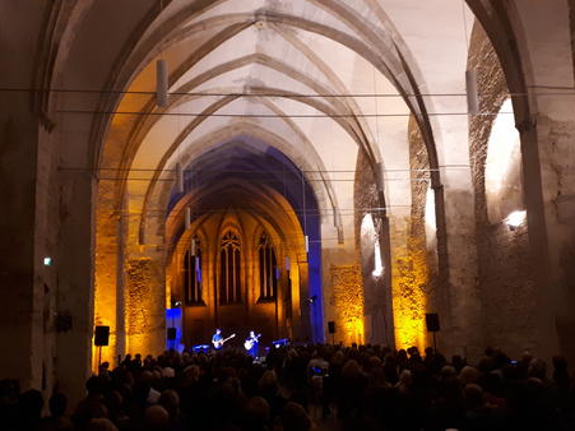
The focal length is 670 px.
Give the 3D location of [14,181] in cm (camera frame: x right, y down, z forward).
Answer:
(-397, -49, 969)

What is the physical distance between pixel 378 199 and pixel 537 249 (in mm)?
10688

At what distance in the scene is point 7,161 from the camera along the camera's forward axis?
9.72 m

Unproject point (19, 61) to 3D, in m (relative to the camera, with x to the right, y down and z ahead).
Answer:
(-4.01, -2.30, 9.97)

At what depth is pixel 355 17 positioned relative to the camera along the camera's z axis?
49.3 ft

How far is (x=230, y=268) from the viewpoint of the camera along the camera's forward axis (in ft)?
140

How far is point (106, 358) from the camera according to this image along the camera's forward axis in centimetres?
1843

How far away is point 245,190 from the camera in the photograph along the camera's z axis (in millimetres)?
35659

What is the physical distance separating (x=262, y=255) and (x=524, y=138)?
32475 mm

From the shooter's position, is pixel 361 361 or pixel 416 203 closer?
pixel 361 361

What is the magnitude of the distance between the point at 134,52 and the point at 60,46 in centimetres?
454

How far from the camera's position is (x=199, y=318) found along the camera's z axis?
42.0 meters

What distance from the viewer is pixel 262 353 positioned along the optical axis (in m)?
38.3

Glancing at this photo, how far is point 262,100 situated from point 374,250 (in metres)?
6.51

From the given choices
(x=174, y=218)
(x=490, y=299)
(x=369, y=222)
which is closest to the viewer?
(x=490, y=299)

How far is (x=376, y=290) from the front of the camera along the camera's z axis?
2212cm

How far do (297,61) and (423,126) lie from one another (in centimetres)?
574

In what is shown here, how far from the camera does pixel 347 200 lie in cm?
2513

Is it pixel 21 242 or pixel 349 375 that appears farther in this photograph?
pixel 21 242

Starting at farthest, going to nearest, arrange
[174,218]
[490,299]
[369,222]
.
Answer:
[174,218] > [369,222] > [490,299]

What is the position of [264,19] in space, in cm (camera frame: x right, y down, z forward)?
(-59, -503, 1720)

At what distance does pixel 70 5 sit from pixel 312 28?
24.9 ft

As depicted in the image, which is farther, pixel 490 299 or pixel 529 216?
pixel 490 299
